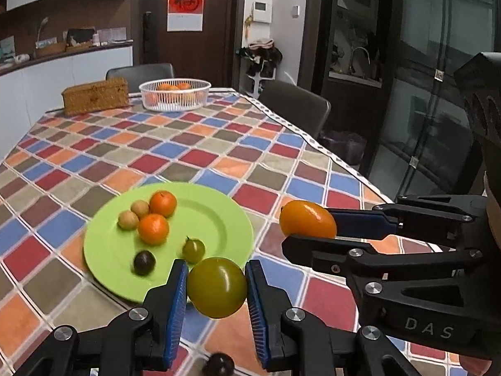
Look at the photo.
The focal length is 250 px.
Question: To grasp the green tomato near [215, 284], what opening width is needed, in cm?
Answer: Approximately 3 cm

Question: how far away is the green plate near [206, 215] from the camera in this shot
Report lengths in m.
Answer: Approximately 0.38 m

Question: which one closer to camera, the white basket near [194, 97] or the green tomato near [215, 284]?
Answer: The green tomato

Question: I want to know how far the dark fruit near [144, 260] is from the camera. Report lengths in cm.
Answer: Approximately 27 cm

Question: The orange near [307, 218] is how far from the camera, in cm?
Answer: Approximately 15 cm

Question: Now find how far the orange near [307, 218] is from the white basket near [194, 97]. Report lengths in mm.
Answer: Approximately 798 mm

